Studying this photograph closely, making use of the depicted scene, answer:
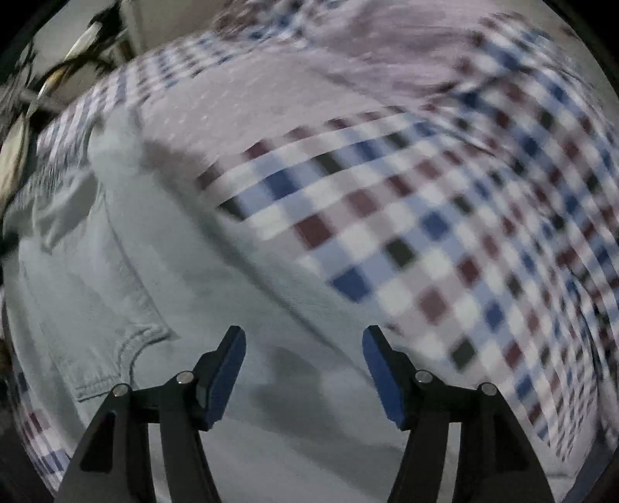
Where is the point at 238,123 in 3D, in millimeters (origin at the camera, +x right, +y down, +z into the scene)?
(-69, -149, 206)

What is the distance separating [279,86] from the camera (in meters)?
0.234

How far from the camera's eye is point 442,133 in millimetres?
215

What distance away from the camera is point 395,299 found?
15.6cm

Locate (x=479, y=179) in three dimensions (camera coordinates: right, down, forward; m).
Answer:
(0.191, -0.098, 0.197)

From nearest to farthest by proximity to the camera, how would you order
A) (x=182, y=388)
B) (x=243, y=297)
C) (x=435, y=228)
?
(x=182, y=388) < (x=243, y=297) < (x=435, y=228)

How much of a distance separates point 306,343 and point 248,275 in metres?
0.058

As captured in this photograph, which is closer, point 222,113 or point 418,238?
point 418,238

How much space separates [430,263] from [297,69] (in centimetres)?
31.2

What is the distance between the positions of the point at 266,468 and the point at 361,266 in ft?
0.511

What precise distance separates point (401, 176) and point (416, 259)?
0.262 feet

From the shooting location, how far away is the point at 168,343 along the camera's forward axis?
13.9cm

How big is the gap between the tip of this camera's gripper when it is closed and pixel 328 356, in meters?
0.025

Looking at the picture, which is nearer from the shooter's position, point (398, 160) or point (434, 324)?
point (434, 324)

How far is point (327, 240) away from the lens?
16.8 centimetres

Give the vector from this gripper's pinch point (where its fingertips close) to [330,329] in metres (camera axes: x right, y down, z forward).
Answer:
(0.015, 0.002, 0.018)

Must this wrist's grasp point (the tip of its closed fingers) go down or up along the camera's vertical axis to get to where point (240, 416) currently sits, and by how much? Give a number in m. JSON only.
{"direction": "down", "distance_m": 0.057}

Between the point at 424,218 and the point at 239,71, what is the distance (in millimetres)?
319

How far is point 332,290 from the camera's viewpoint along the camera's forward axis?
15.6 cm

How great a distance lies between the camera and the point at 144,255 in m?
0.157

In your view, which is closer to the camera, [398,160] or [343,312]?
[343,312]

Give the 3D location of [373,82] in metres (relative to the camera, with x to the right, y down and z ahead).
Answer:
(0.091, -0.248, 0.238)

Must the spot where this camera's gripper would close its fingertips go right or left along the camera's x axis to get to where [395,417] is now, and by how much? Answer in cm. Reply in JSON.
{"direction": "right", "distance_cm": 3.0}

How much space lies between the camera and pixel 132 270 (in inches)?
6.00

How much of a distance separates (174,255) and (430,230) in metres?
0.200

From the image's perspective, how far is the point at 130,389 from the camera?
2.52 inches

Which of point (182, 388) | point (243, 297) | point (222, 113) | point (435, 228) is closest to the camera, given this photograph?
point (182, 388)
